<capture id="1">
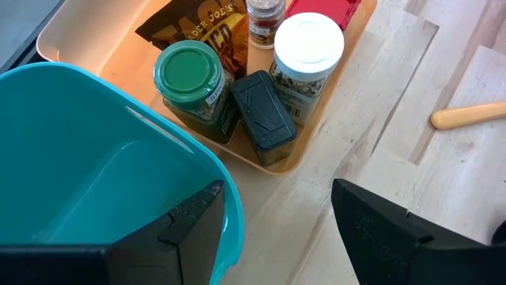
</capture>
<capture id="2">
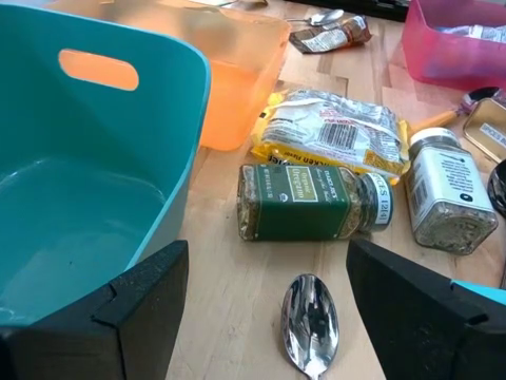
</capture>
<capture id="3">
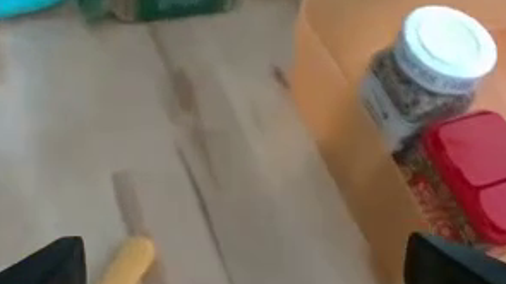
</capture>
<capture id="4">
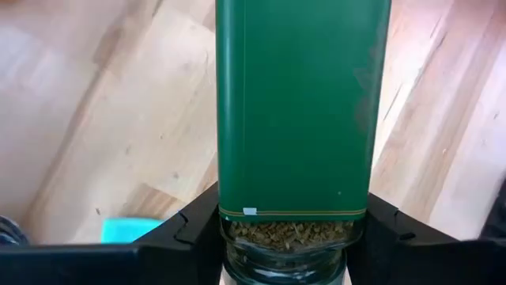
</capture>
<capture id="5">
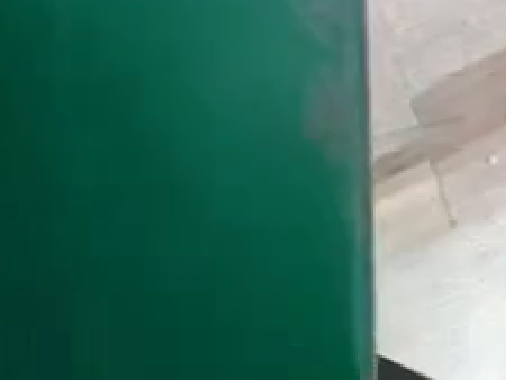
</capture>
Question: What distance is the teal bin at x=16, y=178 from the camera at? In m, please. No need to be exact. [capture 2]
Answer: about 0.26 m

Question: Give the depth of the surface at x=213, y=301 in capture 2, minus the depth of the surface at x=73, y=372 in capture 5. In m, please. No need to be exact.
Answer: 0.15 m

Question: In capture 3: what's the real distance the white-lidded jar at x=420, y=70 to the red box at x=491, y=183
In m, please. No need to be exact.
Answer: about 0.06 m

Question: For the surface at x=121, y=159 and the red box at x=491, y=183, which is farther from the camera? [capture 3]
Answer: the surface at x=121, y=159

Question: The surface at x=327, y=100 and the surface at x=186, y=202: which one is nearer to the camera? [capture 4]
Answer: the surface at x=327, y=100

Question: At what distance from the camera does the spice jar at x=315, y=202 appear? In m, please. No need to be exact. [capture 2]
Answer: about 0.23 m

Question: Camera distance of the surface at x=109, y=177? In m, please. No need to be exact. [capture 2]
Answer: about 0.28 m

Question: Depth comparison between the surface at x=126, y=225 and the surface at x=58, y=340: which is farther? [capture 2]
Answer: the surface at x=126, y=225

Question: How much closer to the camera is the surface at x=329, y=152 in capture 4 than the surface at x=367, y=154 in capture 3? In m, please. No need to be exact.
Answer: 0.24 m

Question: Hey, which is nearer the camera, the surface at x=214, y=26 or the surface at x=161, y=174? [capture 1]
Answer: the surface at x=214, y=26

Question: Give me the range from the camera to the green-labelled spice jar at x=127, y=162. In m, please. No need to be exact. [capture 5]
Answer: about 0.07 m

